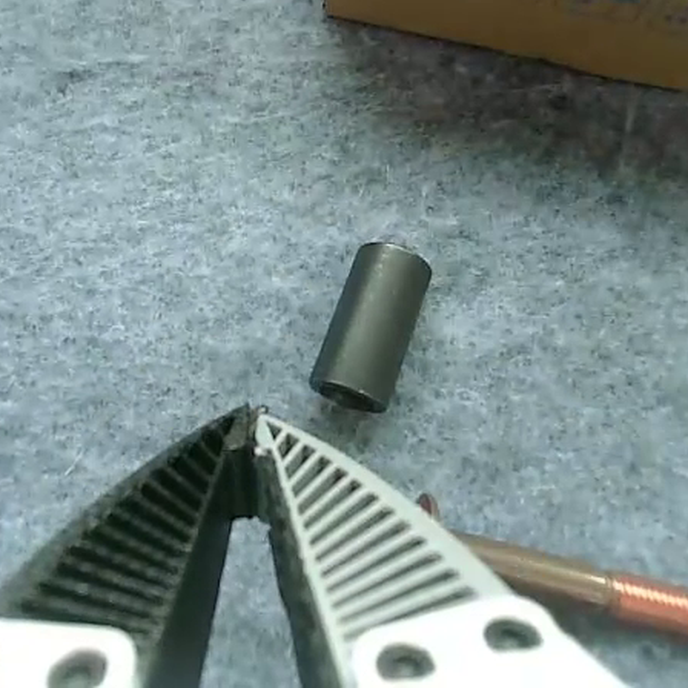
What's the minimum gripper opening that fits around the loose sleeve located at (x=372, y=327)? Use a full sentence.

The width across the loose sleeve located at (x=372, y=327) works out to 17mm.

How far does the loose sleeve located at (x=372, y=327) extend at its longest? Use a full sentence.

The longest measurement of the loose sleeve located at (x=372, y=327) is around 36mm.

Now find how far the loose sleeve located at (x=372, y=327) is from the loose bolt located at (x=588, y=587). Use a full sentence.

The distance from the loose bolt located at (x=588, y=587) to the loose sleeve located at (x=372, y=327) is 66mm.

